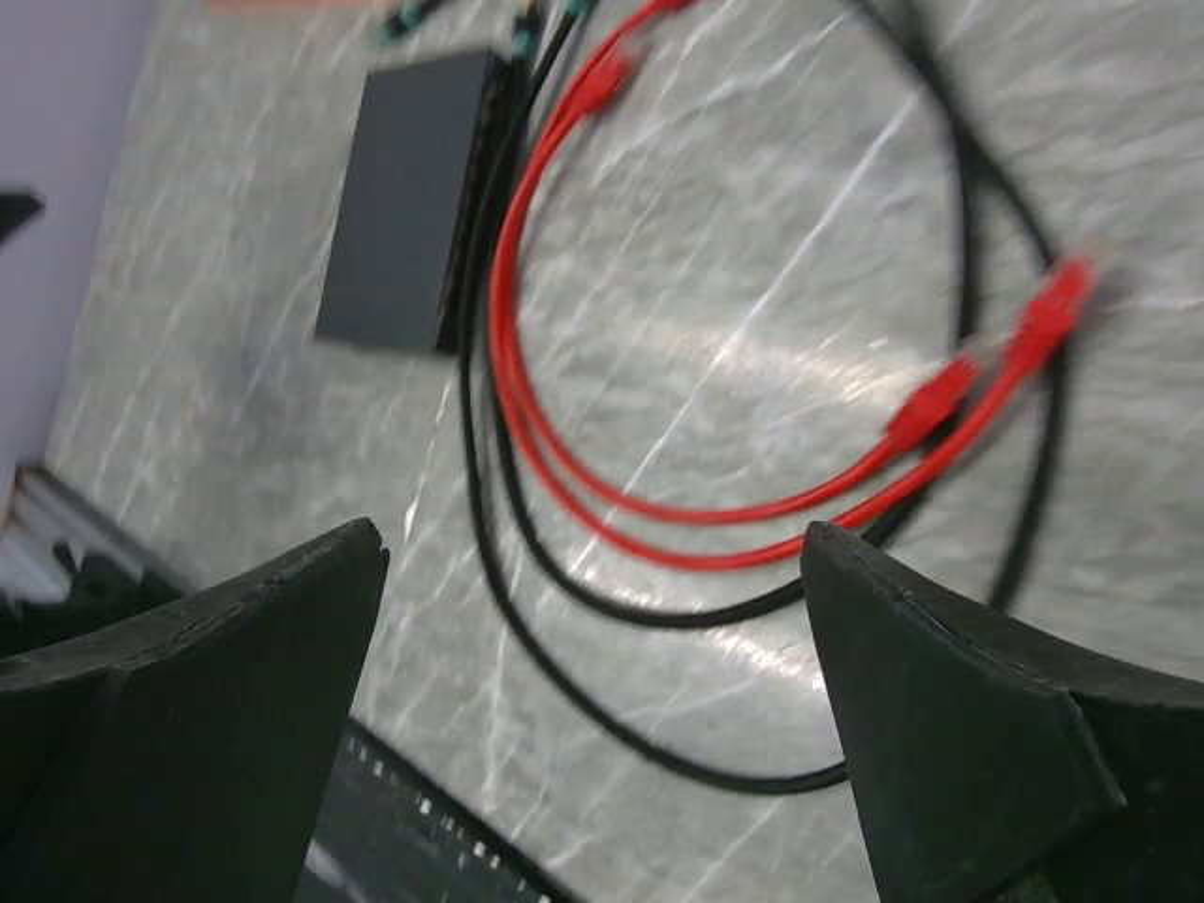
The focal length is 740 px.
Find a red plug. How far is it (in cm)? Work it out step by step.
Position in the image: (934, 403)
Edges: (889, 443), (977, 361)
Apparent span = sqrt((977 - 889)^2 + (443 - 361)^2) = 120 px
Actual span ≈ 3.8 cm
Distance from the camera = focal length * actual span / apparent span = 740 * 3.8 / 120 = 23.4 cm
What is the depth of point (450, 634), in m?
0.37
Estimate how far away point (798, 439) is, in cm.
28.0
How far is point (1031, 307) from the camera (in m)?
0.22
